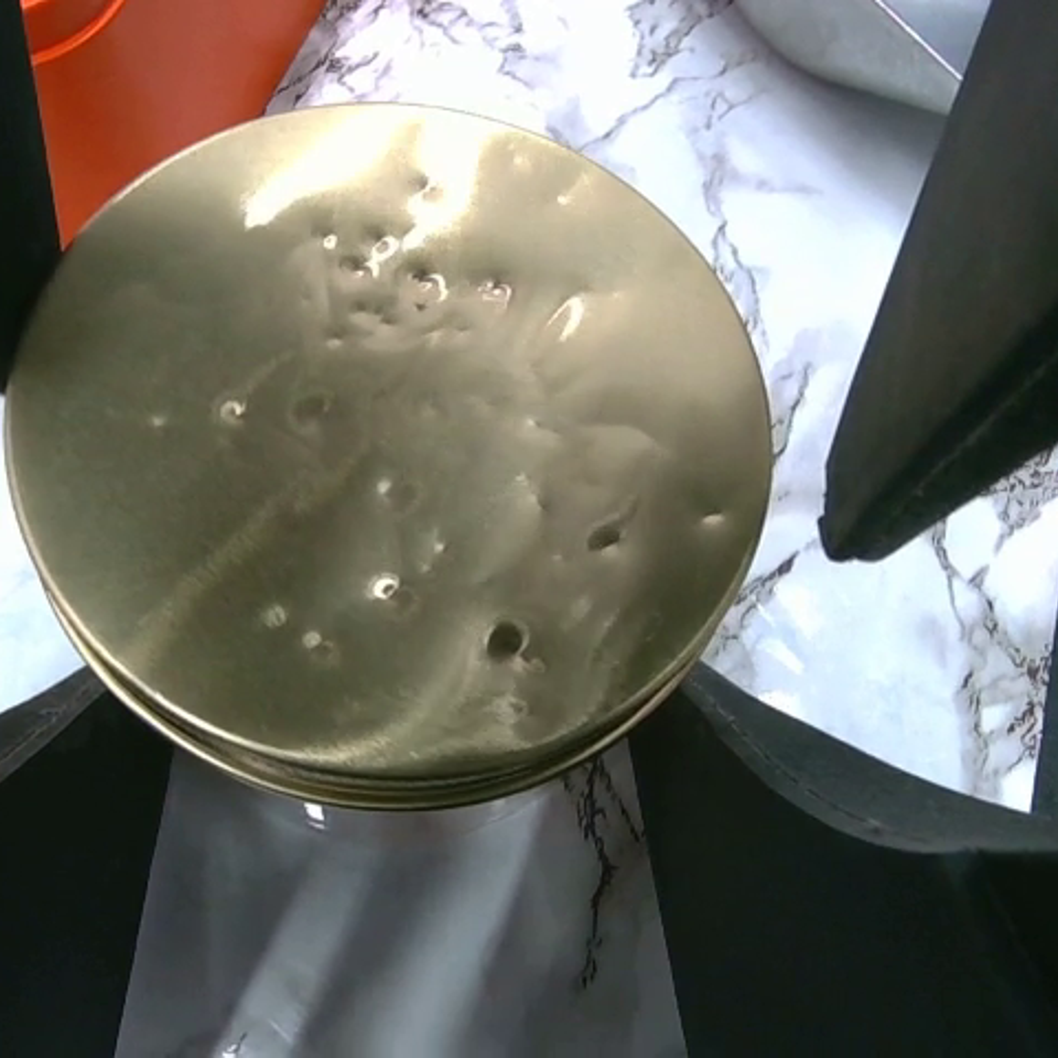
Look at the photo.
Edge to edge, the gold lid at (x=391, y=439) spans 0.08 m.
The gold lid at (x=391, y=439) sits 0.09 m from the camera.
